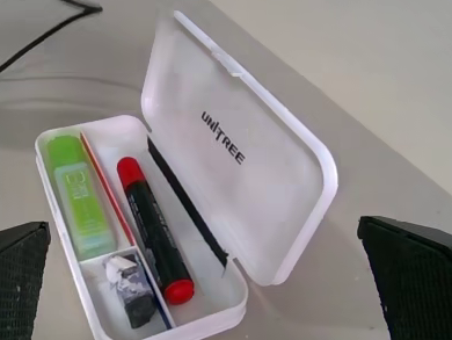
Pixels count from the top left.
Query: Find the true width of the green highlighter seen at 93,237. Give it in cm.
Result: 2.3 cm
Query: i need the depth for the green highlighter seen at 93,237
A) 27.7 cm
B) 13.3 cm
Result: A)
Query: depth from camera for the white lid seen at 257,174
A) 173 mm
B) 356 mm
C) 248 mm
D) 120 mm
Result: C)
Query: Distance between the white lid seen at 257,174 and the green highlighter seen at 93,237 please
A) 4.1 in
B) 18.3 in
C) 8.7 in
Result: A)
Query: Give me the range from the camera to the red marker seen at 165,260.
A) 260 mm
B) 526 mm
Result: A)
